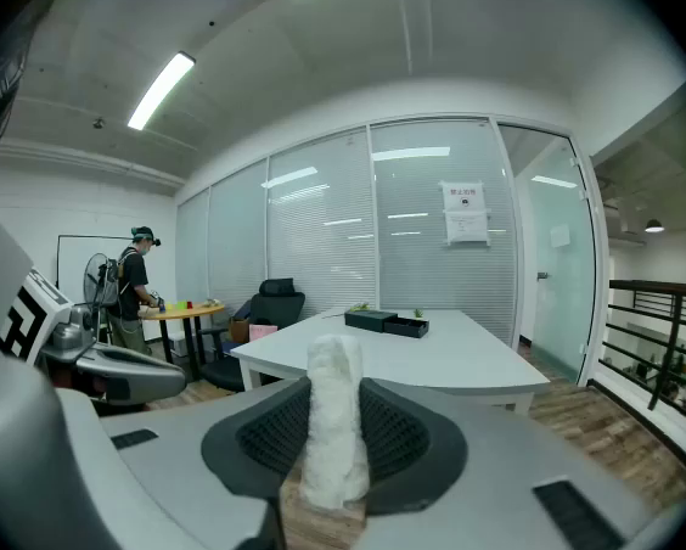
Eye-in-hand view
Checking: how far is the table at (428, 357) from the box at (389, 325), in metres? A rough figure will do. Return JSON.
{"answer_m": 0.3}
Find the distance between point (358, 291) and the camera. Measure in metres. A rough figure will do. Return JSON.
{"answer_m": 1.5}
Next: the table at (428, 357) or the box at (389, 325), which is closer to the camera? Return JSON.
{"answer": "table"}
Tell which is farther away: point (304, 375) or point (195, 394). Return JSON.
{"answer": "point (195, 394)"}
